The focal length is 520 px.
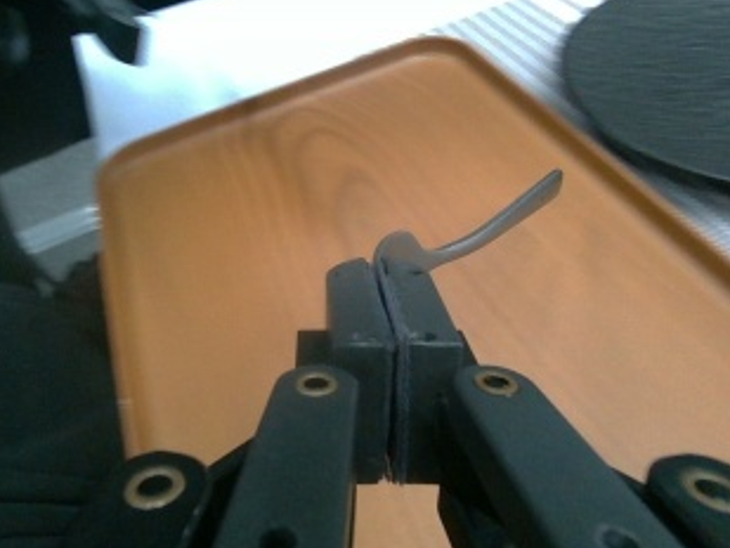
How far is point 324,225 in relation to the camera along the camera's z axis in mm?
280

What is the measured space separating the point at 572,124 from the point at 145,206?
0.262 meters

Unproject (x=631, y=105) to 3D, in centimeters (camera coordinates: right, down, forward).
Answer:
(15.1, -9.6, 30.1)

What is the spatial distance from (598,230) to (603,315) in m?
0.049

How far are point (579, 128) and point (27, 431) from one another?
1.083ft

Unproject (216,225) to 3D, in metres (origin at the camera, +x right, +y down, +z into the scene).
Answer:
(-0.085, -0.028, 0.289)

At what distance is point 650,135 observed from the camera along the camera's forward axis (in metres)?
0.284

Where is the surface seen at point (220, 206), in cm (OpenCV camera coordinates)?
(-8.5, -4.0, 29.8)

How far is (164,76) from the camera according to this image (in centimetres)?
39.9

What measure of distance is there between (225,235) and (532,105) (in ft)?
0.645

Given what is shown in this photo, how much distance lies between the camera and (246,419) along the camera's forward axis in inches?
8.54

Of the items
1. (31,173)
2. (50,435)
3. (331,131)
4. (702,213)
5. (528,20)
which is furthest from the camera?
(31,173)

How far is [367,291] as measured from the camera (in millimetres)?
106

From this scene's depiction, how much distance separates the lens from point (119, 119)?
371 mm

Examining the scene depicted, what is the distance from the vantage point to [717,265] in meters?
0.234

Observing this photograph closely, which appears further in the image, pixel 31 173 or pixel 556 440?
pixel 31 173

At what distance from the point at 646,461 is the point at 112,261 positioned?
265mm

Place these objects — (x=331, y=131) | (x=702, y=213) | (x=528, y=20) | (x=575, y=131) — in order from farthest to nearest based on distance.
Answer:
(x=528, y=20) > (x=331, y=131) > (x=575, y=131) > (x=702, y=213)

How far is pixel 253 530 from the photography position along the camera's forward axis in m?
0.048

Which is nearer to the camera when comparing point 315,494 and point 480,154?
point 315,494

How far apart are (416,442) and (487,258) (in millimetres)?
184

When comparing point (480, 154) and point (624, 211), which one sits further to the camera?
point (480, 154)

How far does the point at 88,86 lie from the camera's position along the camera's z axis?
404mm
